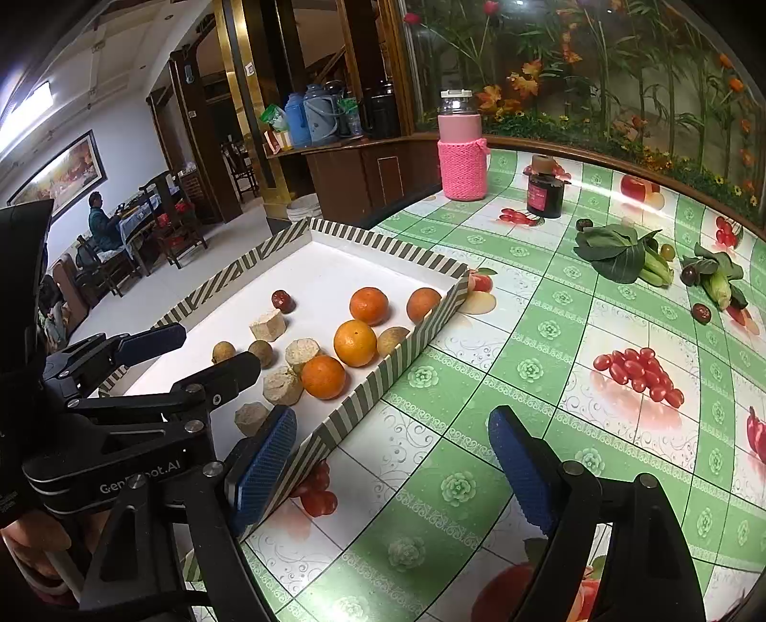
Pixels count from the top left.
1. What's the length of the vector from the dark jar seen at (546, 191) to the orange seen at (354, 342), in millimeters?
Around 354 mm.
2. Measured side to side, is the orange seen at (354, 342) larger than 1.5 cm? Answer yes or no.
yes
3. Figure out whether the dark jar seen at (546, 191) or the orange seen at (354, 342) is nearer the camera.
The orange sits closer.
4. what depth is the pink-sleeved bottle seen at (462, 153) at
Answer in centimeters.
Estimated at 37.7 cm.
